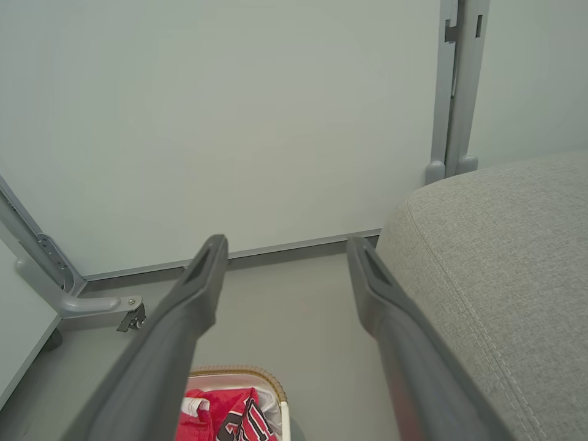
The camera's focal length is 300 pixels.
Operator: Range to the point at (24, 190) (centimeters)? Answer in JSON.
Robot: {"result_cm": 66.0}
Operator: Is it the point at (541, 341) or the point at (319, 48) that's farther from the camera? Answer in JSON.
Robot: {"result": "point at (319, 48)"}
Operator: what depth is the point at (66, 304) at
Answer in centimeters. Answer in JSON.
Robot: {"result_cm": 69.0}
